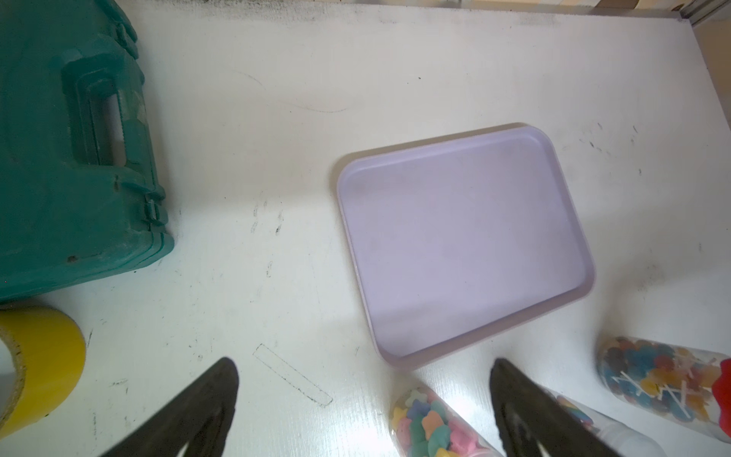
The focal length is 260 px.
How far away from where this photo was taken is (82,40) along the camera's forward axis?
0.216 metres

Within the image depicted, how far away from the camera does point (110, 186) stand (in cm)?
20.1

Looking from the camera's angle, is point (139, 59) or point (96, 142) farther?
point (139, 59)

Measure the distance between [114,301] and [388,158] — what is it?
30.5 cm

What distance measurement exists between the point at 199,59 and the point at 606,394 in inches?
24.46

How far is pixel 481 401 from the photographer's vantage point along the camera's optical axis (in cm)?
28.8

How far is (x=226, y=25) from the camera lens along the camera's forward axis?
0.997 feet

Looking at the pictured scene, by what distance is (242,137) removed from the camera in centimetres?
28.5

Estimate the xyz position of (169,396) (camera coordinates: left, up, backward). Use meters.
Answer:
(0.178, -0.144, -0.233)

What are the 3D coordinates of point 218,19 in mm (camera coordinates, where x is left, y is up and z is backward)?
(174, 231, -303)

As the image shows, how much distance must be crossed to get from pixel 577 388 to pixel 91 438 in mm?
506

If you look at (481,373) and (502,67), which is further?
(502,67)

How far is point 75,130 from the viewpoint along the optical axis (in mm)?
211

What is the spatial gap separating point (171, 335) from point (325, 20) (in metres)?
0.384

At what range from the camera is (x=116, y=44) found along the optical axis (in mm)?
227

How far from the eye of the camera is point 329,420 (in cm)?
25.5

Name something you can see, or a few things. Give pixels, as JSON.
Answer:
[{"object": "yellow tape roll", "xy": [39, 364]}]

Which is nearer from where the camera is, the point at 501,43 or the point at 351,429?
the point at 351,429
